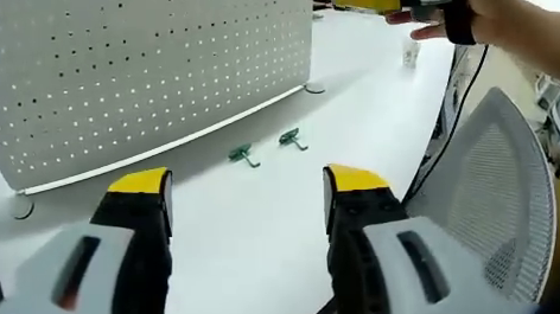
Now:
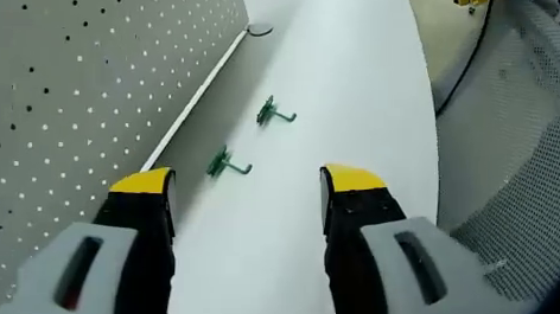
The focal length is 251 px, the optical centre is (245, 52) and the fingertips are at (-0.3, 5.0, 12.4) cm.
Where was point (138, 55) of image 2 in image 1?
[210, 66]
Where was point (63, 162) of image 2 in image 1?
[111, 107]
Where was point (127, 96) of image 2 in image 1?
[190, 88]
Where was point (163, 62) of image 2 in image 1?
[224, 79]
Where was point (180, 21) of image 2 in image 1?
[249, 58]
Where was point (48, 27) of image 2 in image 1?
[170, 18]
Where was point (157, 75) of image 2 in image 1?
[216, 85]
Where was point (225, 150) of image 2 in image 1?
[249, 147]
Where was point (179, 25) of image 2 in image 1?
[247, 60]
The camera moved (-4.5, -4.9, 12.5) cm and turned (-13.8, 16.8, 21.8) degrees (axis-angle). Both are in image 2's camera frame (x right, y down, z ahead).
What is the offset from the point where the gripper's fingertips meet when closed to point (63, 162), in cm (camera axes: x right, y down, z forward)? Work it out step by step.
Match in image 1: (111, 107)
Lens distortion: too large to triangulate
Depth by eye ≈ 18.9 cm
Right of the camera ≈ -18.8 cm
Down from the camera ≈ 11.4 cm
Offset = (right, down, depth) − fingertips = (-18.8, 11.4, 18.9) − (-0.3, 5.0, 12.4) = (-18.5, 6.4, 6.5) cm
Between the fingers? no
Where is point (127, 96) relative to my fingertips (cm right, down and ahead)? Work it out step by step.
Match in image 1: (190, 88)
Lens distortion: too large to triangulate
Depth by eye ≈ 27.5 cm
Right of the camera ≈ -14.2 cm
Down from the camera ≈ 5.3 cm
Offset = (right, down, depth) − fingertips = (-14.2, 5.3, 27.5) − (-0.3, 5.0, 12.4) = (-13.9, 0.3, 15.1) cm
Between the fingers? no
